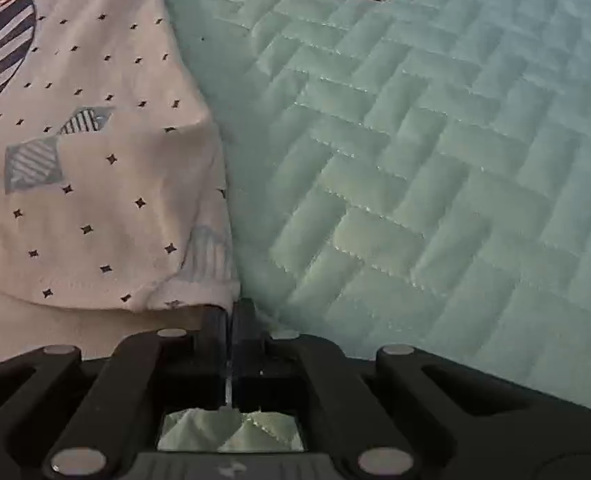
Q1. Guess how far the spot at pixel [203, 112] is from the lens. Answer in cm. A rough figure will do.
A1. Close to 20 cm.

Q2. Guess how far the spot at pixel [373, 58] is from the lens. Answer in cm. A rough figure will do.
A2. Close to 21 cm.

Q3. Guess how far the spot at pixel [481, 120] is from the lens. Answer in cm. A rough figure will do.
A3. Close to 18 cm.

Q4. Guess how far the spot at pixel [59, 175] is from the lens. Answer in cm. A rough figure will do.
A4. Close to 19 cm.

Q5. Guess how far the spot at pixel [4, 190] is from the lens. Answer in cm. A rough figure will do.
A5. Close to 19 cm.

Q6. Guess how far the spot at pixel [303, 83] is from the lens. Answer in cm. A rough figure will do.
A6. Close to 21 cm.

